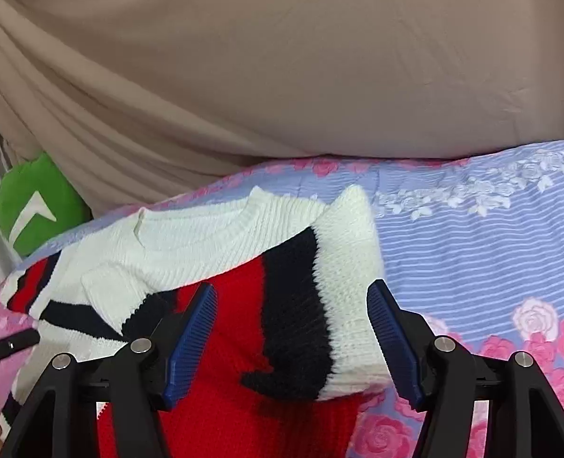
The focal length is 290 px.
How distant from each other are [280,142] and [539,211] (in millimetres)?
310

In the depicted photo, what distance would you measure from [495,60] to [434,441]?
13.07 inches

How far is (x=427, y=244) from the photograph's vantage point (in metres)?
0.223

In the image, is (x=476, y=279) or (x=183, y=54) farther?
(x=183, y=54)

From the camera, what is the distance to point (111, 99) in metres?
0.358

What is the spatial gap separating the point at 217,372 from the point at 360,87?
301 mm

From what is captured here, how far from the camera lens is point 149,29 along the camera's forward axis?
0.843 feet

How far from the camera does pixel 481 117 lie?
0.254 m

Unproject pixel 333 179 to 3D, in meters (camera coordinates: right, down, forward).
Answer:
(0.062, -0.059, 0.343)

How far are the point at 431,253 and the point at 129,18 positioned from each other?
411mm

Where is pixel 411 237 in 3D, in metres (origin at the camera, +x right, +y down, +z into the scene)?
(0.112, 0.009, 0.237)

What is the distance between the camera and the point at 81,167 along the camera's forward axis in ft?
1.758

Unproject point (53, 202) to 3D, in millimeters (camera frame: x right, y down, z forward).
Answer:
(-598, -58, 586)

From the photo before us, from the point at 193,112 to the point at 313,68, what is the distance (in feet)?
0.557

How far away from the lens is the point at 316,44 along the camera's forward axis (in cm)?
25.0

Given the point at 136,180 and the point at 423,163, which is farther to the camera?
the point at 136,180

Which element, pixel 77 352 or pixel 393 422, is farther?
pixel 77 352

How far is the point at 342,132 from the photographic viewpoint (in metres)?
0.325

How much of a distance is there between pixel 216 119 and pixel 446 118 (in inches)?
11.08

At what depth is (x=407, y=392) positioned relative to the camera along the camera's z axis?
0.070m

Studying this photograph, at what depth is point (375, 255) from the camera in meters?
0.213

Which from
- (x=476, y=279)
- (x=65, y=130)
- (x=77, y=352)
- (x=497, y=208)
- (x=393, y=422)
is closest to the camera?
(x=393, y=422)

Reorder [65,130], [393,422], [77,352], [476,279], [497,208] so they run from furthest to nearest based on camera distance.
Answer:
[65,130] → [77,352] → [497,208] → [476,279] → [393,422]
